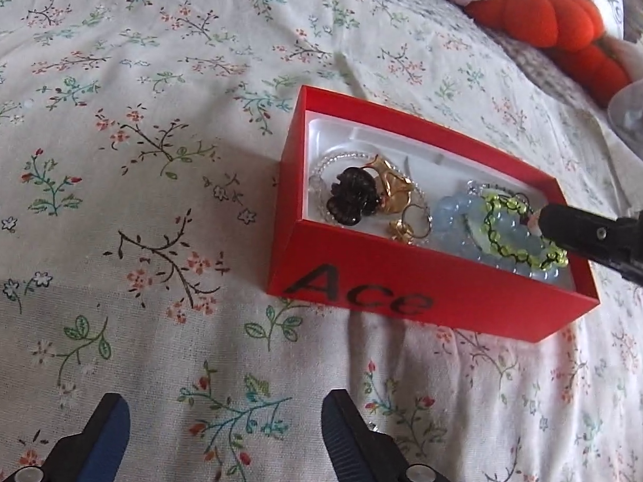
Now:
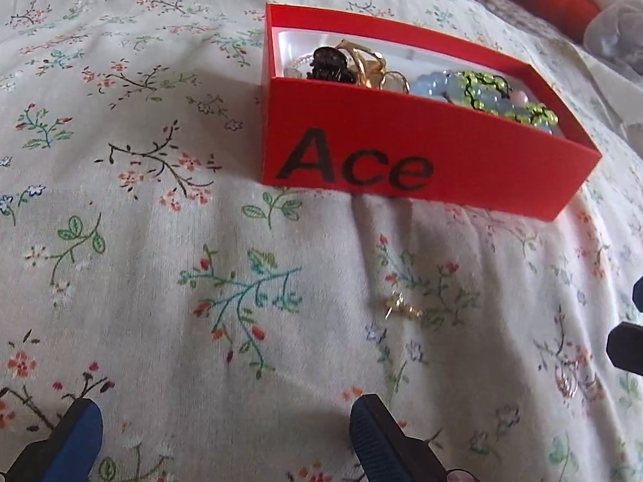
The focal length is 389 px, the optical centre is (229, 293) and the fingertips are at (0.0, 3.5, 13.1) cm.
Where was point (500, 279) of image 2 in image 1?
[469, 415]
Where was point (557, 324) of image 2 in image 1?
[512, 453]
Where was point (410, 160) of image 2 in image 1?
[413, 296]
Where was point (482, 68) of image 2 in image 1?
[507, 179]
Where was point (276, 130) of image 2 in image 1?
[291, 260]
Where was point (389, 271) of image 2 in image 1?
[371, 398]
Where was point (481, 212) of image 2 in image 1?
[470, 336]
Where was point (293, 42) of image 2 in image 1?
[322, 131]
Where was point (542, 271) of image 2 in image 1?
[512, 401]
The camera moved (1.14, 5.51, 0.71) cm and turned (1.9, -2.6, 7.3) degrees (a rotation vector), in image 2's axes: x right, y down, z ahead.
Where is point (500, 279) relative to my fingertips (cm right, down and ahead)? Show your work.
Match in image 1: (469, 415)
Lens distortion: too large to triangulate
Depth by eye ≈ 14.5 cm
Right of the camera ≈ 12.3 cm
Down from the camera ≈ -0.6 cm
From the fingertips = (right, down, depth) - fingertips = (12.3, -0.6, 14.5) - (0.0, 3.5, 13.1) = (12.3, -4.1, 1.4) cm
If I closed now, would that point be between the fingertips? no
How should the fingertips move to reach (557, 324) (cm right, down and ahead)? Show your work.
Match in image 1: (512, 453)
Lens distortion: too large to triangulate
Depth by eye ≈ 13.6 cm
Right of the camera ≈ 15.7 cm
Down from the camera ≈ 1.5 cm
From the fingertips = (right, down, depth) - fingertips = (15.7, 1.5, 13.6) - (0.0, 3.5, 13.1) = (15.7, -2.0, 0.5) cm
If I closed now, would that point be between the fingertips? no
